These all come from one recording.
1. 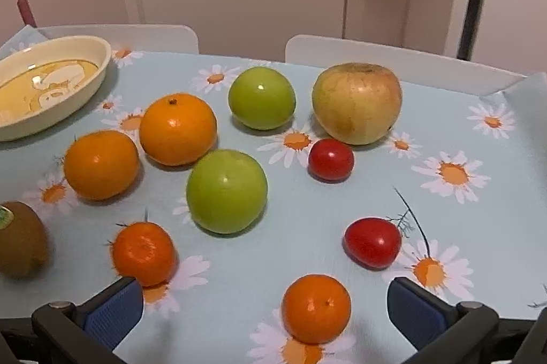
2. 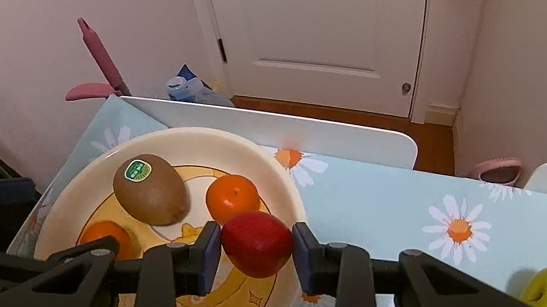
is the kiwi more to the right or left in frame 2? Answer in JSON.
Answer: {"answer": "left"}
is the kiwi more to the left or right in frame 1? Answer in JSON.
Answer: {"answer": "left"}
